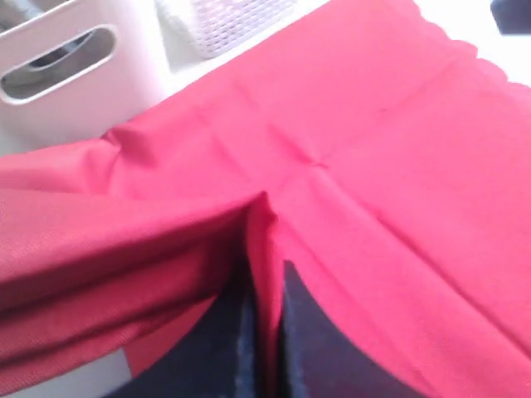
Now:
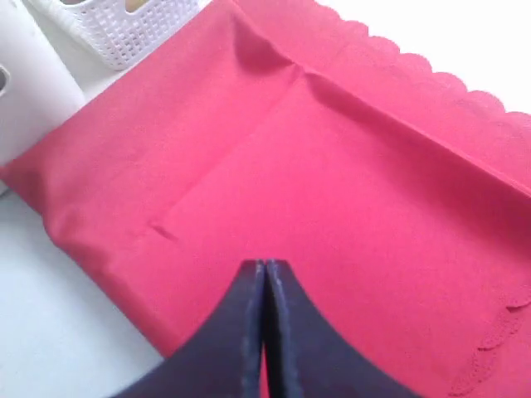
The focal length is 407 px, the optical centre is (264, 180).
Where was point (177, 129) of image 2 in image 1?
[267, 124]
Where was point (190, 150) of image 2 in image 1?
[278, 148]
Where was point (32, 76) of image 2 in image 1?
[138, 46]
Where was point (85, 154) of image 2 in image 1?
[170, 135]
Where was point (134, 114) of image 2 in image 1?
[226, 101]
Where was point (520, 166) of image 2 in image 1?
out of view
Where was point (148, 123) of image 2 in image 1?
[239, 114]
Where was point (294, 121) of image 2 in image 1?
[393, 134]
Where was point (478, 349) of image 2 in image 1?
out of view
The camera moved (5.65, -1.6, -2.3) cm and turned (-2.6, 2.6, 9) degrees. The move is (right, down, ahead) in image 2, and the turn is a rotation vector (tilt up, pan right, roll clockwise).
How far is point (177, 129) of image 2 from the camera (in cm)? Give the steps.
Same point in image 1: (267, 124)
Lens distortion: small
Without the rotation = (267, 124) rotated by (2.6, -2.6, -9) degrees = (238, 107)
Parallax in x = 238 − 177 = 61 px
Pixels from centre = 238 − 264 = -26 px
Depth = (focal length × move right − pixels from centre × move ahead) ÷ parallax = (407 × 5.65 − (-26) × (-2.3)) ÷ 61 = (2299.55 − 59.8) ÷ 61 = 2239.75 ÷ 61 = 36.7 cm
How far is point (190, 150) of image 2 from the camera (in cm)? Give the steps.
Same point in image 1: (278, 148)
Lens distortion: small
Without the rotation = (278, 148) rotated by (2.6, -2.6, -9) degrees = (253, 129)
Parallax in x = 253 − 190 = 63 px
Pixels from centre = 253 − 264 = -11 px
Depth = (focal length × move right − pixels from centre × move ahead) ÷ parallax = (407 × 5.65 − (-11) × (-2.3)) ÷ 63 = (2299.55 − 25.3) ÷ 63 = 2274.25 ÷ 63 = 36.1 cm
